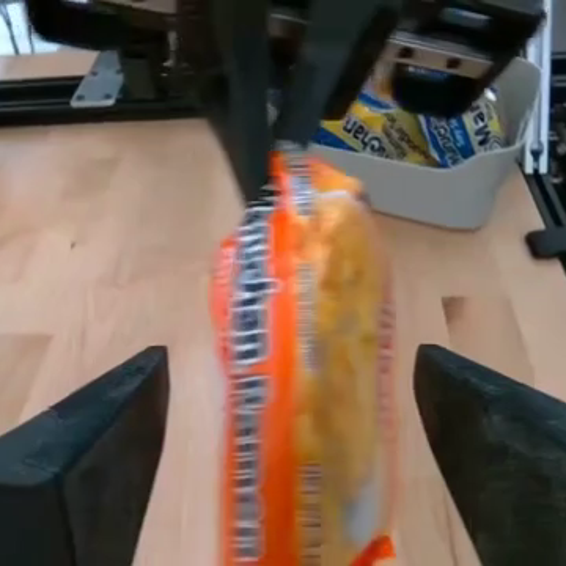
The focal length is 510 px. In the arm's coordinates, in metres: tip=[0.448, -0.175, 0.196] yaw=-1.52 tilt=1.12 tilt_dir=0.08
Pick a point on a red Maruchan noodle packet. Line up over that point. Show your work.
Red Maruchan noodle packet: at (299, 285)
Going straight down, the gripper lands at: (296, 376)
Error right in the picture ≈ 0.002 m
Error up in the picture ≈ 0.020 m
Picture right, in the arm's axes = (cos(yaw), sin(yaw)) = (cos(-1.52), sin(-1.52)) = (0.051, -0.999)
Picture up, in the arm's axes = (-sin(yaw), cos(yaw)) = (0.999, 0.051)
Move = error right · picture right + error up · picture up = 0.002 · (0.051, -0.999) + 0.020 · (0.999, 0.051) = (0.020, -0.001) m
Goal = tip + move = (0.448, -0.175) + (0.020, -0.001) = (0.468, -0.176) m
Distance to move = √(0.020² + (-0.001)²) = 0.02002 m
Lined up already (within 0.02 m)? 0.02002 ≥ 0.02, so no
